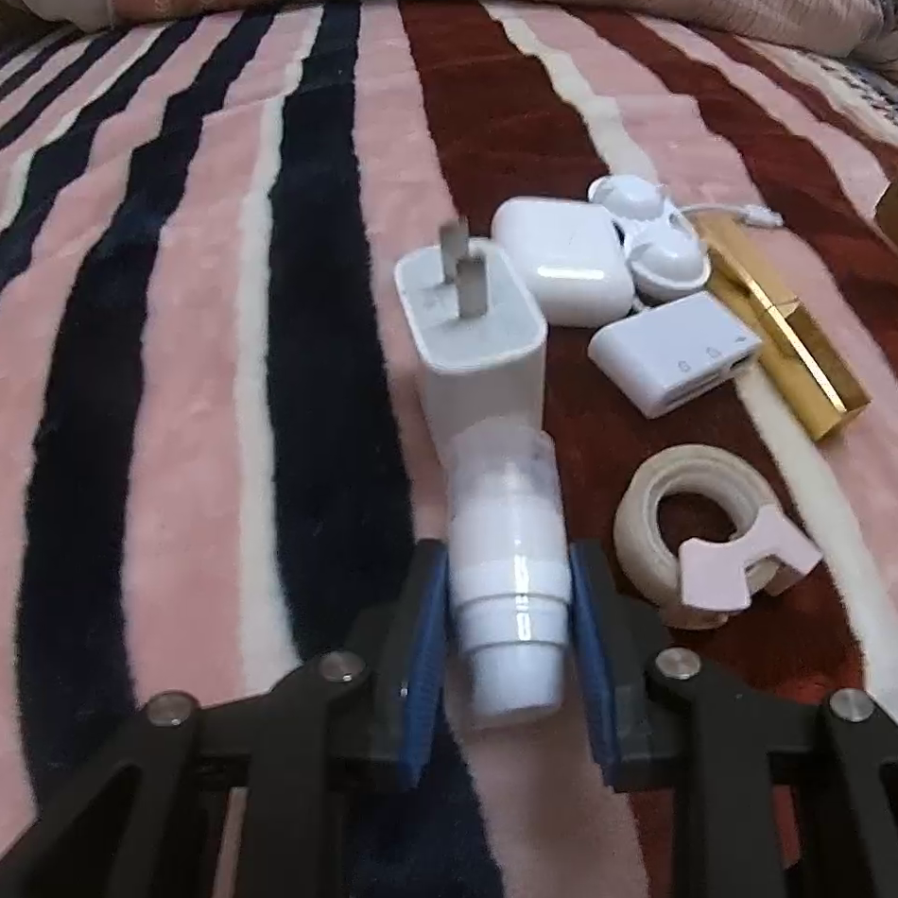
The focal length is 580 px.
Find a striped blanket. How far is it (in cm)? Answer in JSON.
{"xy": [131, 370], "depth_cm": 14.1}
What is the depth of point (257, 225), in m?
0.180
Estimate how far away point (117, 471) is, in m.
0.123
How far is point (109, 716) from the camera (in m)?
0.091
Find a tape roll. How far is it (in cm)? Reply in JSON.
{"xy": [690, 521], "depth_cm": 14.2}
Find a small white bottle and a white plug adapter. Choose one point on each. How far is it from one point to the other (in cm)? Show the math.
Small white bottle: at (508, 568), depth ≈ 10.7 cm
White plug adapter: at (474, 333), depth ≈ 11.4 cm
Gap across the image ≈ 4.6 cm
Depth gap = 11.4 - 10.7 = 0.7 cm
Distance = sqrt(gap across the image^2 + depth gap^2) = sqrt(4.6^2 + 0.7^2) = 4.7 cm
